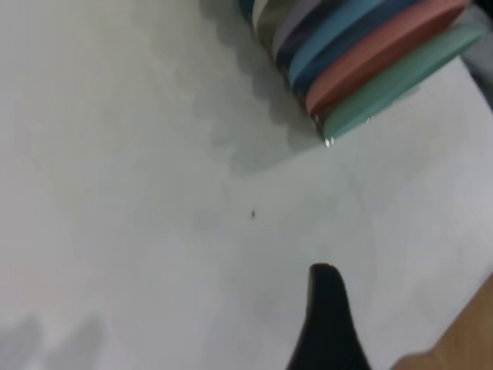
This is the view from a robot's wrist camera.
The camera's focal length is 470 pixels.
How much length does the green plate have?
about 19.0 cm
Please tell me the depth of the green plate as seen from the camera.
about 45.6 cm
